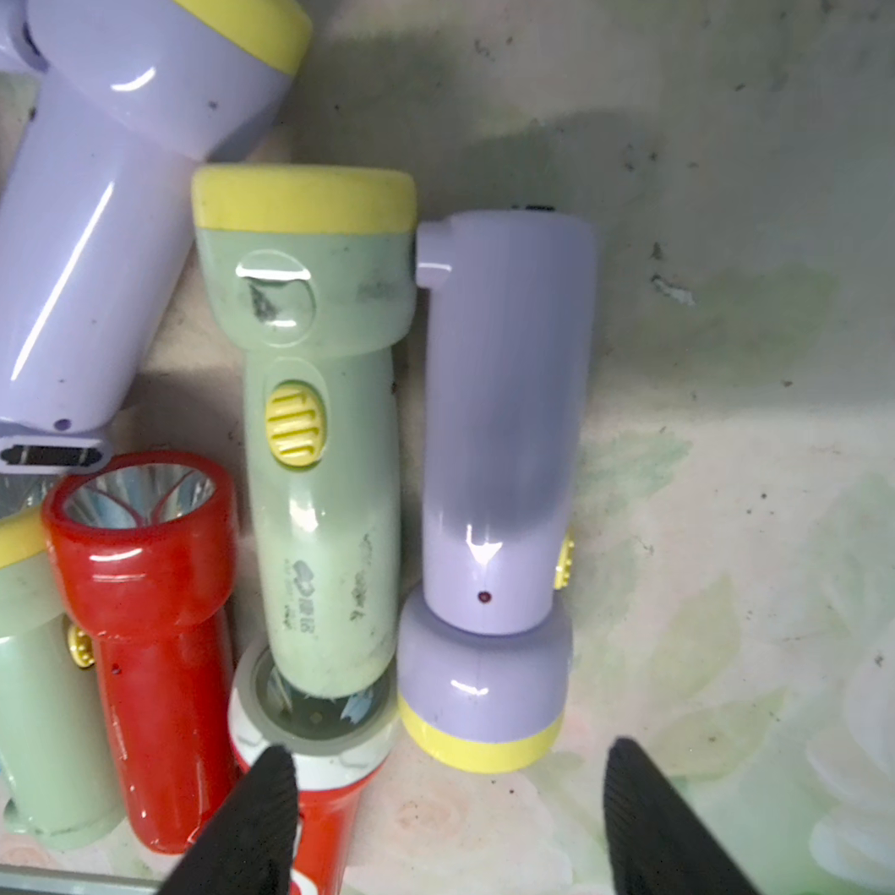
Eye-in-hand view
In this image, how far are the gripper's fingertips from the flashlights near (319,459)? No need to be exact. 63 millimetres
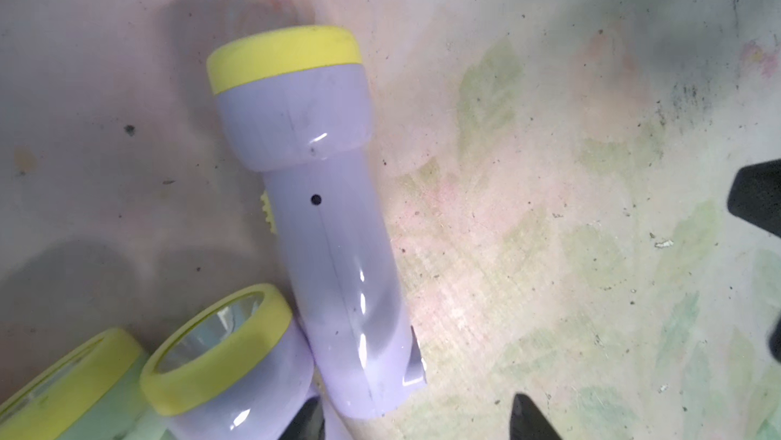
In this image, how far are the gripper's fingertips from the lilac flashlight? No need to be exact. 51 millimetres
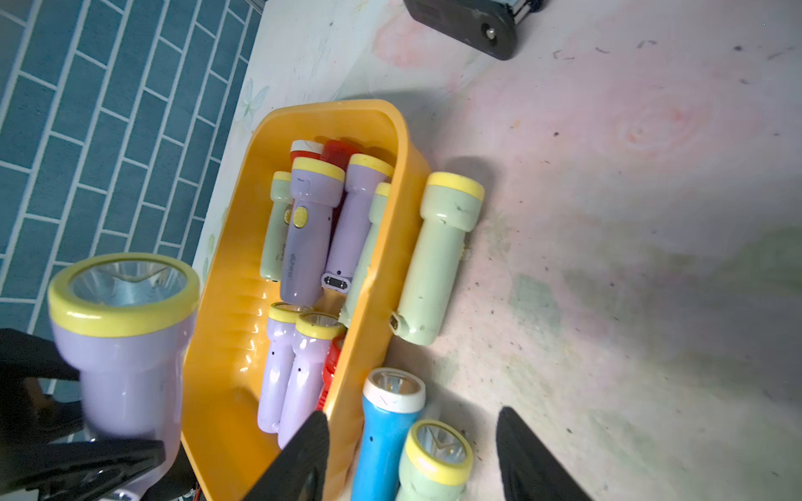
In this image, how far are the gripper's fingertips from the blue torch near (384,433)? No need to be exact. 123 millimetres
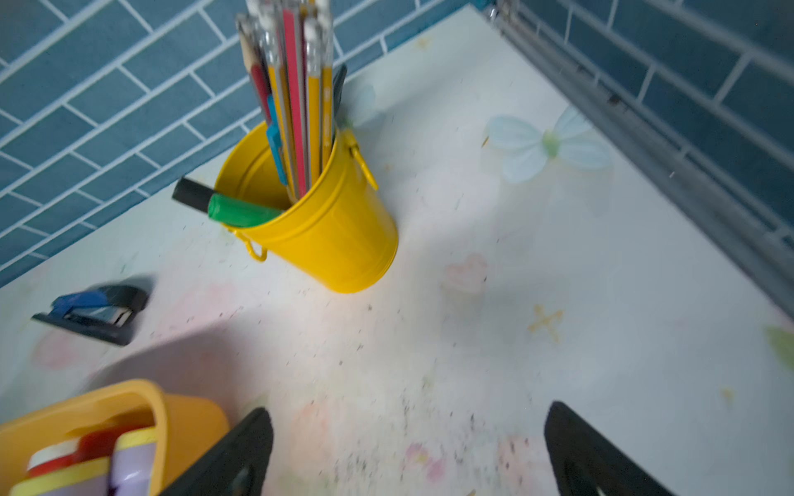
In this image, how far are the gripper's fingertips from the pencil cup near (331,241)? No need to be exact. 129 millimetres
